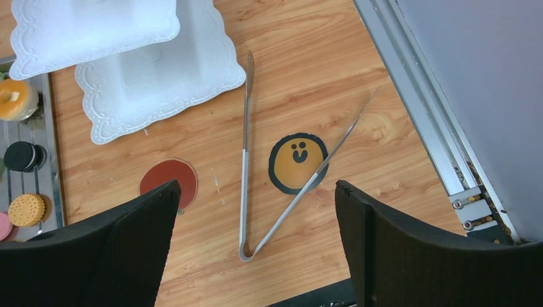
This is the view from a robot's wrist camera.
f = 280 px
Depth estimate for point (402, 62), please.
about 42.7 cm
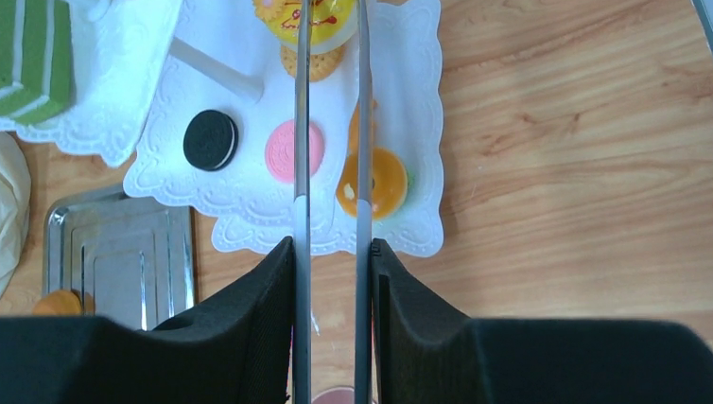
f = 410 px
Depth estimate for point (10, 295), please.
about 58.4 cm
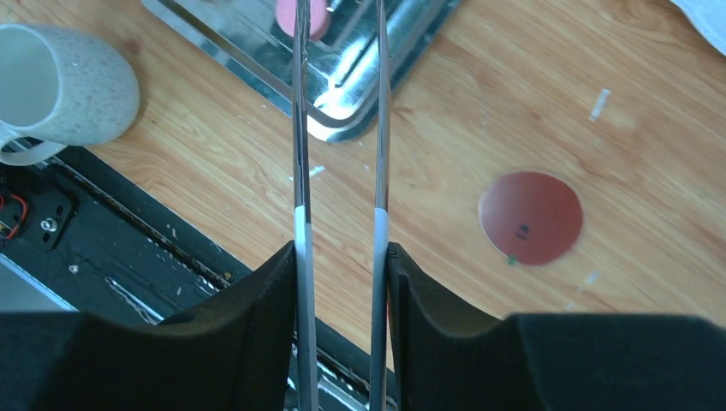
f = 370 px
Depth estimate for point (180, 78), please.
about 34.5 cm
